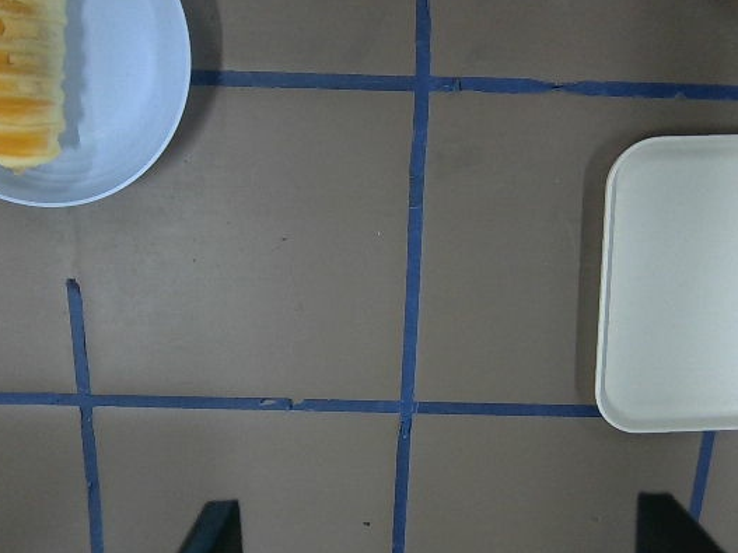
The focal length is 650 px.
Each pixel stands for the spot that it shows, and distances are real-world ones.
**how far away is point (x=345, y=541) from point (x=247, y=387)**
15.4cm

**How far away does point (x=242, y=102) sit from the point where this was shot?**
44.2cm

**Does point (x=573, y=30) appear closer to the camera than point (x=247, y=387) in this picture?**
Yes

